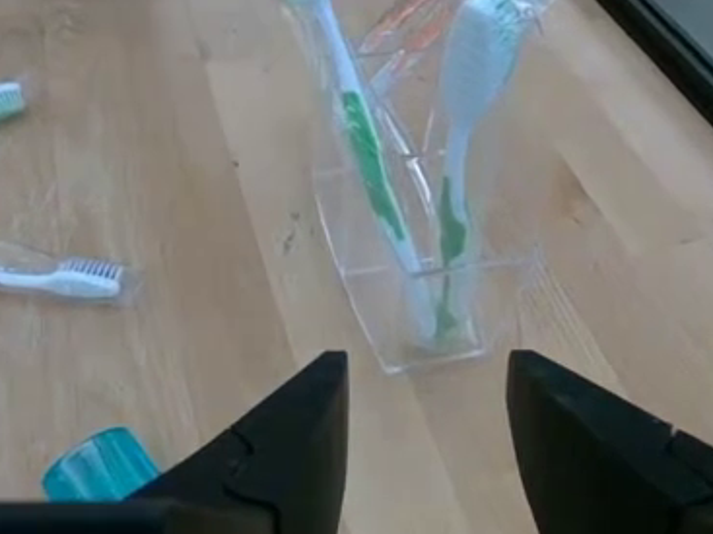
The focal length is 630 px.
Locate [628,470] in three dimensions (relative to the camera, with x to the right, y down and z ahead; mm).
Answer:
(29, 22, 65)

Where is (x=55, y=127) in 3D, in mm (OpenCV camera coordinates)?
(-170, -79, 356)

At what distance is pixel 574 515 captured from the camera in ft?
0.259

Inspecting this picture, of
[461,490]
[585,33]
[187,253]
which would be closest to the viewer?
[461,490]

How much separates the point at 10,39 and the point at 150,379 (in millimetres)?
263

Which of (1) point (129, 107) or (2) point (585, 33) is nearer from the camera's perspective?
(1) point (129, 107)

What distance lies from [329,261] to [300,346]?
50 millimetres

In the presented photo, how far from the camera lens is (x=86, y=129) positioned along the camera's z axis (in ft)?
1.171

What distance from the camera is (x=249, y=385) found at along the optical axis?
0.274 meters

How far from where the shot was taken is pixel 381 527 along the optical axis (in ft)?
0.800

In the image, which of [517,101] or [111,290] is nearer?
[111,290]

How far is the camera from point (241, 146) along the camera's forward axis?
358mm

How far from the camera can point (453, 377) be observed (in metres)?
0.283

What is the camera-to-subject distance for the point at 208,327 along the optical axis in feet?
0.950

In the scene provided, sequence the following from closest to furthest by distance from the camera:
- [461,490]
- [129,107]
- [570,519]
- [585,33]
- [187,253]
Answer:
[570,519] < [461,490] < [187,253] < [129,107] < [585,33]

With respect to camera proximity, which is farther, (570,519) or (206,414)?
(206,414)

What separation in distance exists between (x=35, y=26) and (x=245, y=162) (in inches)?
7.28

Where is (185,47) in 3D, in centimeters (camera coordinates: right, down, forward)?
(-11.0, -14.1, 40.5)

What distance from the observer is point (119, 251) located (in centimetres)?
31.0

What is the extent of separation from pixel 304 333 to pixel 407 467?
0.250 feet

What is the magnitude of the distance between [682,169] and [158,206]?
0.304 meters

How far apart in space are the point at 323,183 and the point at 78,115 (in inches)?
5.86

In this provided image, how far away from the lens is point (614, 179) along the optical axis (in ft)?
1.193
